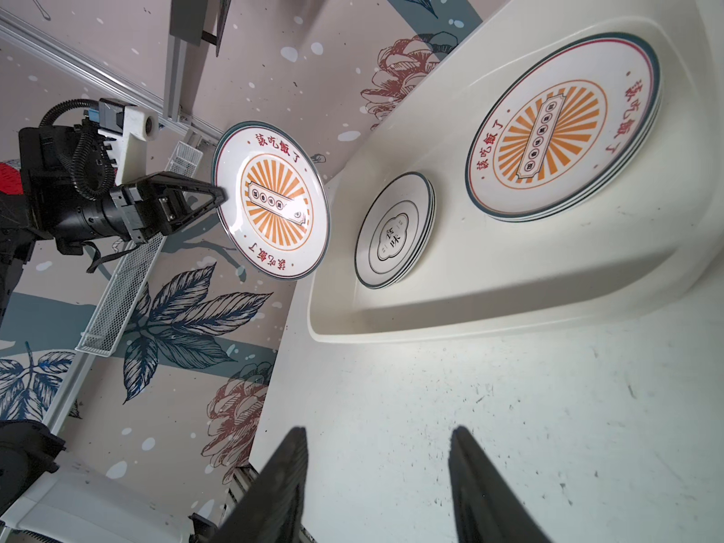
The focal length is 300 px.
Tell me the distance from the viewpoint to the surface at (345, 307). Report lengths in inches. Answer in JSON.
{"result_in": 20.1}
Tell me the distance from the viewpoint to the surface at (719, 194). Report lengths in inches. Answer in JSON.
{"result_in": 5.0}
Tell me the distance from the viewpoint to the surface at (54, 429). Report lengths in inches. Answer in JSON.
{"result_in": 23.4}
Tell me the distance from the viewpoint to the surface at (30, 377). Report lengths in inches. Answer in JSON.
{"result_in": 24.1}
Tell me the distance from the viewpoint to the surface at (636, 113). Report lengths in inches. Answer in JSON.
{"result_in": 8.9}
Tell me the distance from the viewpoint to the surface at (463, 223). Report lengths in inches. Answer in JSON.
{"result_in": 15.0}
